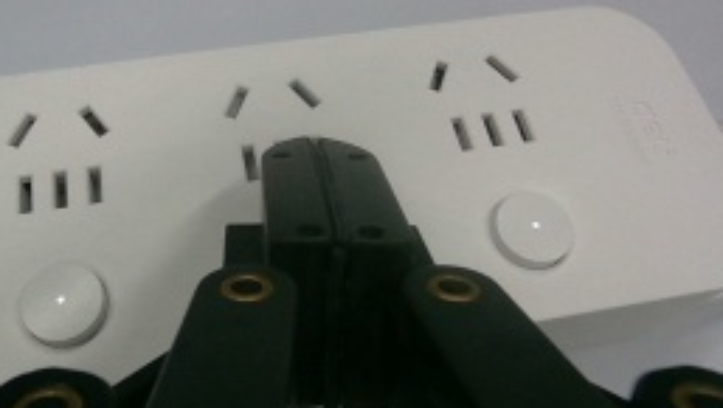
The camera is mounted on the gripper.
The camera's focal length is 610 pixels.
The surface at (153, 355) lies at roughly 10 centimeters from the camera.
The camera sees the surface at (364, 150) at a depth of 12 centimeters.
The surface at (153, 355) lies at a distance from the surface at (412, 288) of about 5 centimeters.
Of the surface at (617, 77) and the surface at (412, 288), the one sitting further away is the surface at (617, 77).
The 3D distance between the surface at (440, 251) and the surface at (122, 83) comes to 7 centimeters.
The range from the camera to the surface at (440, 251) is 11 centimeters.
Of the surface at (319, 395) and the surface at (122, 83), the one nearer the lens is the surface at (319, 395).
